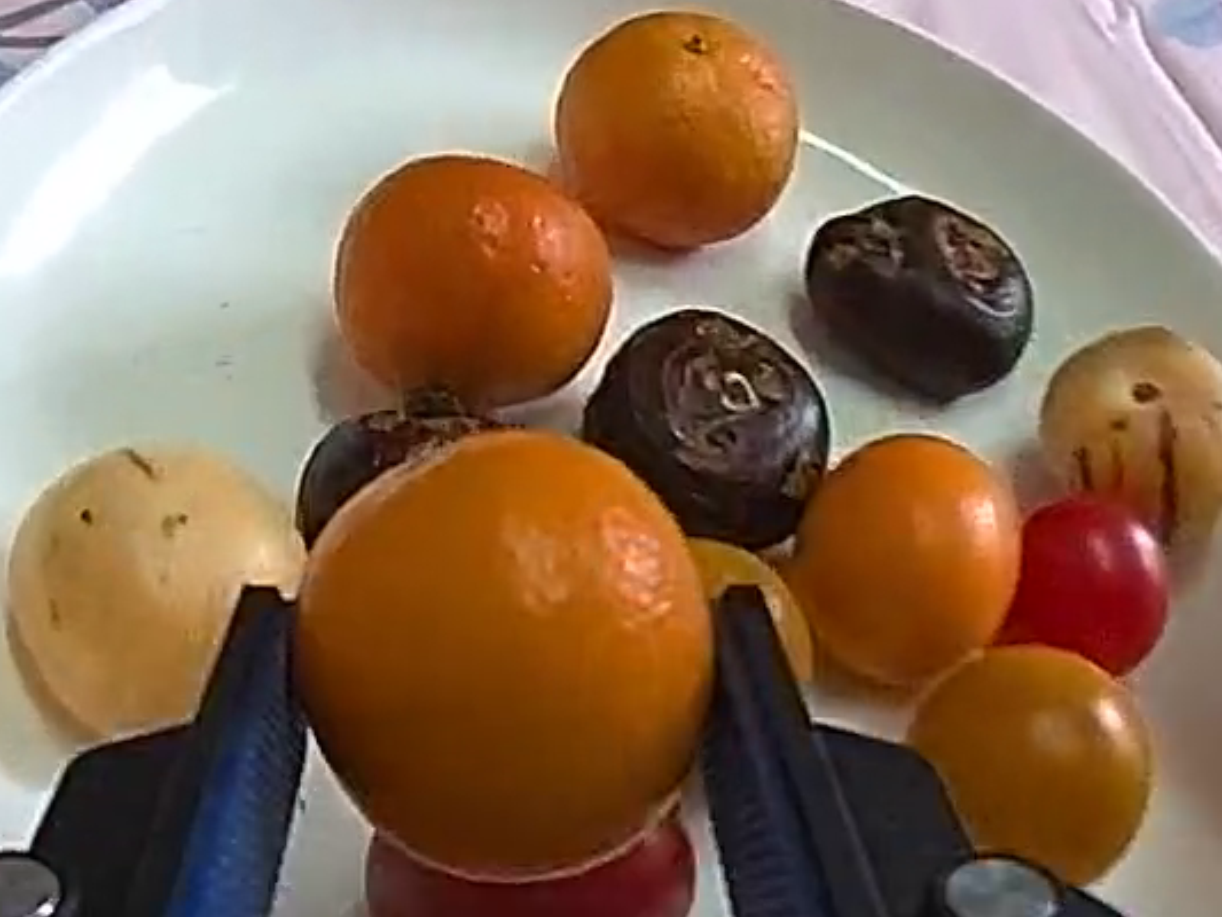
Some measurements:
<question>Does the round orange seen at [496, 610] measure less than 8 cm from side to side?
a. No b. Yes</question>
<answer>b. Yes</answer>
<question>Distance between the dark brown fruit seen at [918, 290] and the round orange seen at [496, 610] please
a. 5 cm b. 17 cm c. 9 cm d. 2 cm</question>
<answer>b. 17 cm</answer>
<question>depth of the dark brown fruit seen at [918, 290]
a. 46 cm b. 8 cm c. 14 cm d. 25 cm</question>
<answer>d. 25 cm</answer>
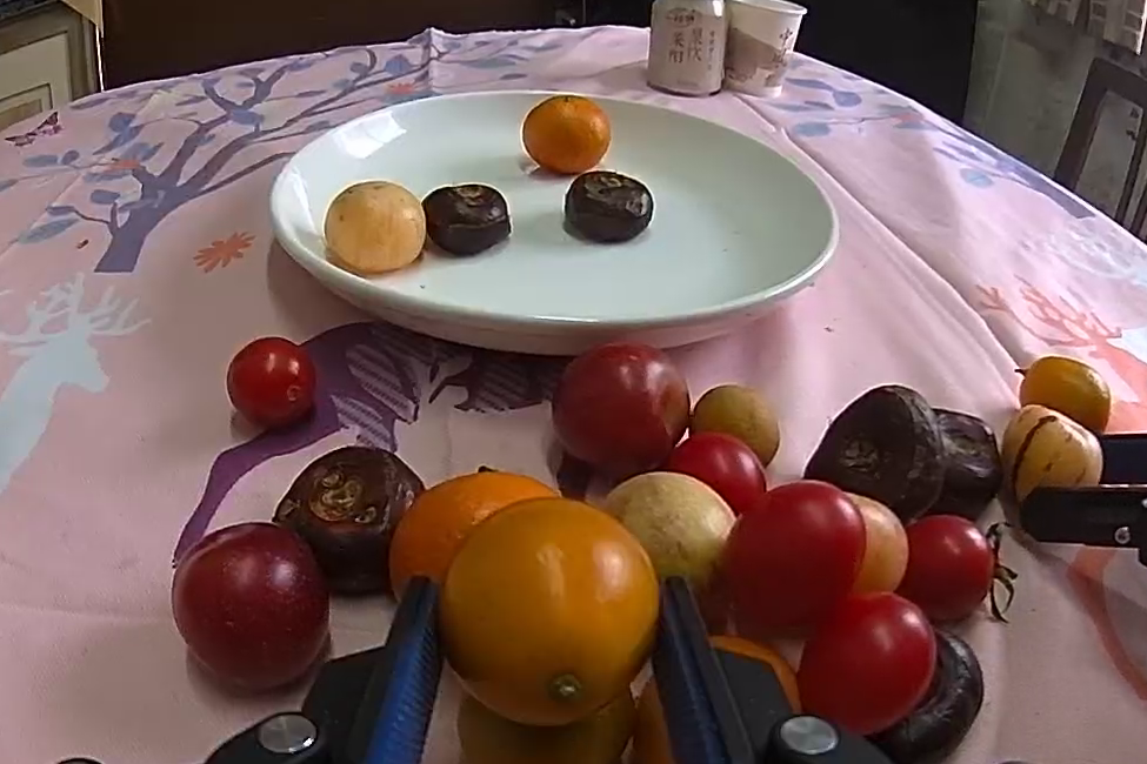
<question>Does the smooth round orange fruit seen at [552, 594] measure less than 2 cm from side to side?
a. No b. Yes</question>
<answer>a. No</answer>
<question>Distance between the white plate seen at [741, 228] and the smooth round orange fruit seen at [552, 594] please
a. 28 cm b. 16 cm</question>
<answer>a. 28 cm</answer>
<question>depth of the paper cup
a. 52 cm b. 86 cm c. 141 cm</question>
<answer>a. 52 cm</answer>
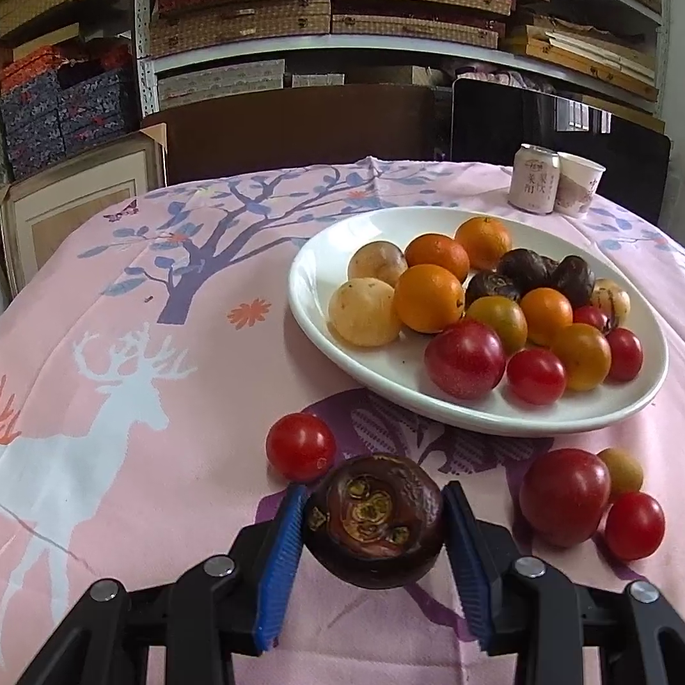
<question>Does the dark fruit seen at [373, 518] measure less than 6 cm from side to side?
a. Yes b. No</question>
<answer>a. Yes</answer>
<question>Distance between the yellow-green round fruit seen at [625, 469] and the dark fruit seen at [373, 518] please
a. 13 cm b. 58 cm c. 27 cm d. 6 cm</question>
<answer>a. 13 cm</answer>
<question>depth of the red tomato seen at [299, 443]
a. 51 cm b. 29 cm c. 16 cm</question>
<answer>c. 16 cm</answer>
